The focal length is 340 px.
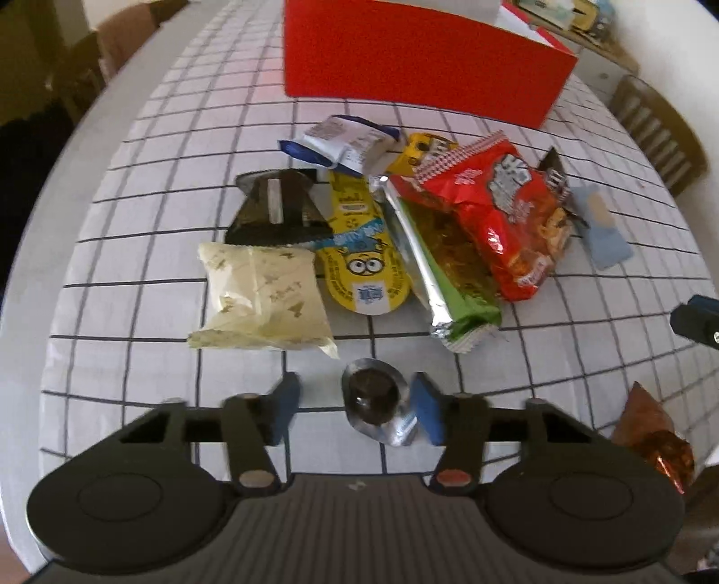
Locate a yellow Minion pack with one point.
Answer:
(364, 252)

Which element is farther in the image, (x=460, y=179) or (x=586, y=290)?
(x=586, y=290)

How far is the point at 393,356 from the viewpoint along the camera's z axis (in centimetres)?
17.6

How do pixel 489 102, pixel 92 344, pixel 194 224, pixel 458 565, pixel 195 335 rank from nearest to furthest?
pixel 458 565
pixel 195 335
pixel 92 344
pixel 194 224
pixel 489 102

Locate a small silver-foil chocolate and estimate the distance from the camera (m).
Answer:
[375,404], 0.156 m

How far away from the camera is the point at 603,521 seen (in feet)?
0.124

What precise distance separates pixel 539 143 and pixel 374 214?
229 mm

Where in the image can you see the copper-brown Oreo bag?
(656, 440)

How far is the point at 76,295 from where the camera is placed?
16.8 centimetres

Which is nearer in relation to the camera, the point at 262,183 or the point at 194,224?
the point at 262,183

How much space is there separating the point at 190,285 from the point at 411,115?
0.238 metres

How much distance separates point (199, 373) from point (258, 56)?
0.364 metres

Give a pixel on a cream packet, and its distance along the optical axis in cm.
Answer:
(261, 297), 13.7 cm

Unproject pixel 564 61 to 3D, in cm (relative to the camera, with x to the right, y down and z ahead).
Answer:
(19.6, -22.3, 20.9)

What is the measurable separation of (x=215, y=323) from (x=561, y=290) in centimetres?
21.9

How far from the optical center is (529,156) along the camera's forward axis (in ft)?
0.894

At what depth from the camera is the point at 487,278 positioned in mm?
185

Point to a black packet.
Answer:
[277,209]

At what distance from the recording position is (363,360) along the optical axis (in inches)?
6.70

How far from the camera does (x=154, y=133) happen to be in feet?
0.787

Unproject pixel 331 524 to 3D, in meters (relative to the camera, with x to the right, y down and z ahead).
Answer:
(-0.004, 0.038, 0.048)

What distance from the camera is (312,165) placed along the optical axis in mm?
230

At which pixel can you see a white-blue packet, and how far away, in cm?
[346, 142], 21.1 cm
